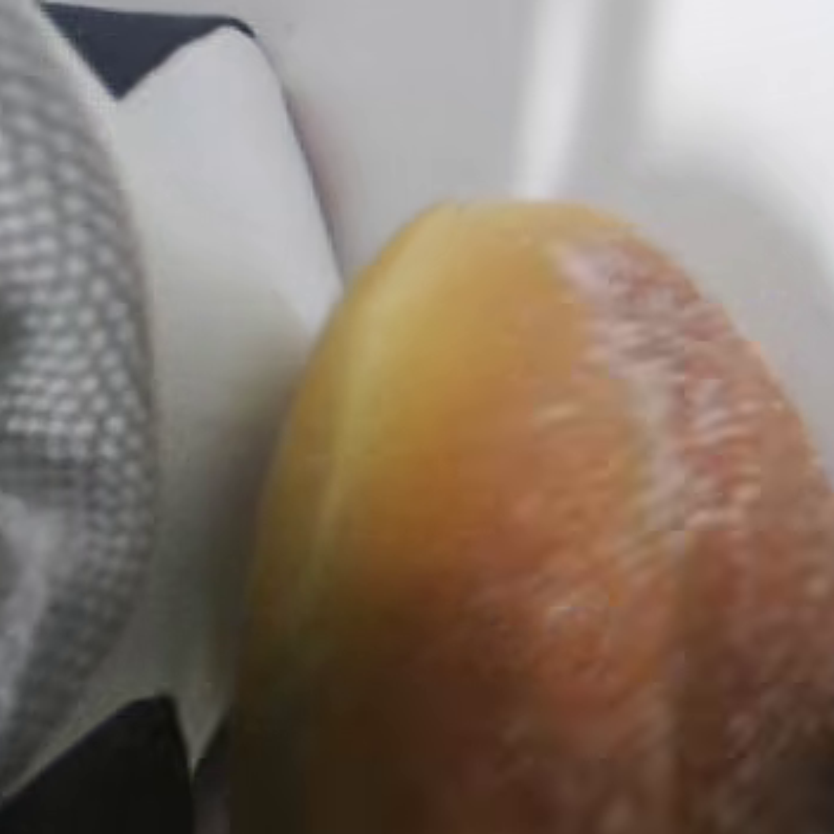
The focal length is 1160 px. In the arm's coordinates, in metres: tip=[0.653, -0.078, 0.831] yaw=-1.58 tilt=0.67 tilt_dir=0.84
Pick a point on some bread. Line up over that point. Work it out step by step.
Bread: at (557, 711)
Spot straight below the gripper: (527, 769)
Offset right in the image ≈ 0.014 m
Offset up in the image ≈ 0.010 m
Image right, in the arm's axes = (cos(yaw), sin(yaw)) = (cos(-1.58), sin(-1.58)) = (-0.009, -1.000)
Image up, in the arm's axes = (-sin(yaw), cos(yaw)) = (1.000, -0.009)
Move = offset right × image right + offset up × image up = 0.014 × (-0.009, -1.000) + 0.010 × (1.000, -0.009) = (0.010, -0.014) m
Goal = tip + move = (0.653, -0.078) + (0.010, -0.014) = (0.663, -0.092) m
Distance to move = √(0.010² + (-0.014)²) = 0.017 m
Lined up to begin with (within 0.02 m)? 0.017 < 0.02, so yes
